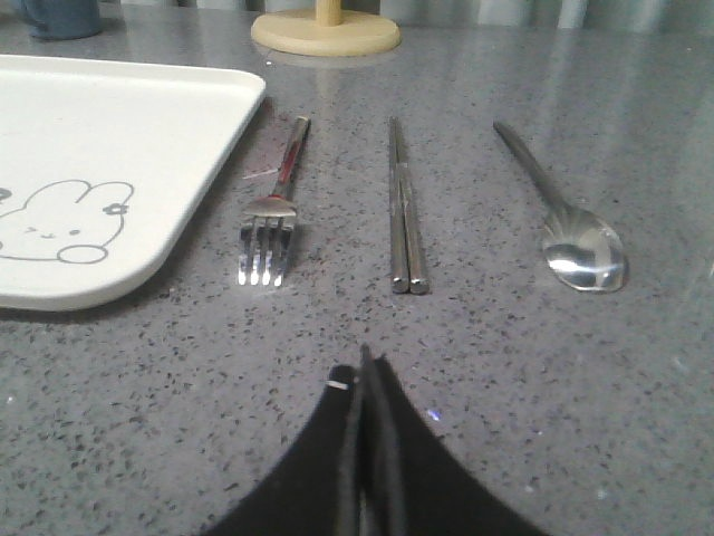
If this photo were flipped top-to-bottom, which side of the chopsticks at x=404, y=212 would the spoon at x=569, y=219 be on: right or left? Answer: right
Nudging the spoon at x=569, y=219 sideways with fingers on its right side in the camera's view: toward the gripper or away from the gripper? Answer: toward the gripper
